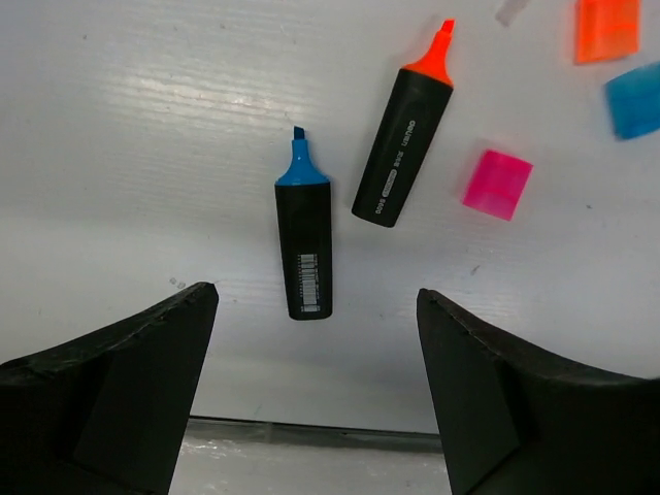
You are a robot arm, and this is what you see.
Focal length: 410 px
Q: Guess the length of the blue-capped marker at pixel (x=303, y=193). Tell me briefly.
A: The maximum extent of the blue-capped marker at pixel (x=303, y=193) is roughly 3.9 in.
